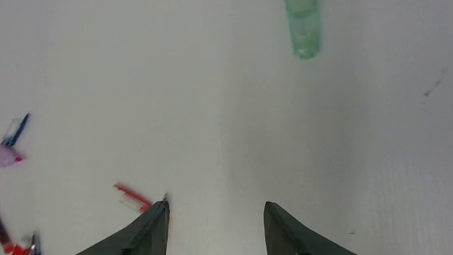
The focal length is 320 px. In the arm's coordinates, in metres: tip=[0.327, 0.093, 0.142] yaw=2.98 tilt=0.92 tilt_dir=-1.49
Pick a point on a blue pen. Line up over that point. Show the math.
Blue pen: pixel (16, 128)
Spot straight below the gripper: (263, 192)
Error right in the image ≈ -0.272 m
Error up in the image ≈ 0.068 m
Image right, in the arm's axes = (cos(yaw), sin(yaw)) = (cos(2.98), sin(2.98)) = (-0.987, 0.161)
Image up, in the arm's axes = (-sin(yaw), cos(yaw)) = (-0.161, -0.987)
Move = error right · image right + error up · image up = -0.272 · (-0.987, 0.161) + 0.068 · (-0.161, -0.987) = (0.258, -0.111) m
Goal = tip + move = (0.327, 0.093) + (0.258, -0.111) = (0.585, -0.018) m
Distance to move = √(0.258² + (-0.111)²) = 0.281 m
Lined up already (within 0.02 m)? 0.281 ≥ 0.02, so no
